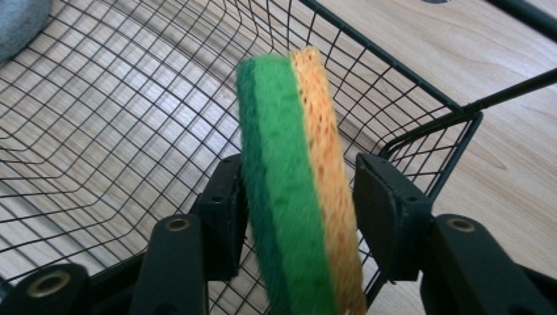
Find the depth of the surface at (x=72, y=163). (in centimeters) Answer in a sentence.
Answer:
From the lens, the surface at (x=72, y=163) is about 16.9 cm away.
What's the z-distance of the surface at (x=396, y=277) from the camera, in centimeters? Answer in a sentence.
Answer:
The surface at (x=396, y=277) appears at a camera distance of 7.2 cm.
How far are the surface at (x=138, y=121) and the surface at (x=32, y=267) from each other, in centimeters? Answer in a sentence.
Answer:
Taking depth into account, the surface at (x=138, y=121) and the surface at (x=32, y=267) are 10.1 cm apart.
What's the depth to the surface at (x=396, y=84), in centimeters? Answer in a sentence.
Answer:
The surface at (x=396, y=84) has a depth from the camera of 19.0 cm.
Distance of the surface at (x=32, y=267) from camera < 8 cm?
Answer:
no
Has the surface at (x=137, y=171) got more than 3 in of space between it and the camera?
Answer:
yes
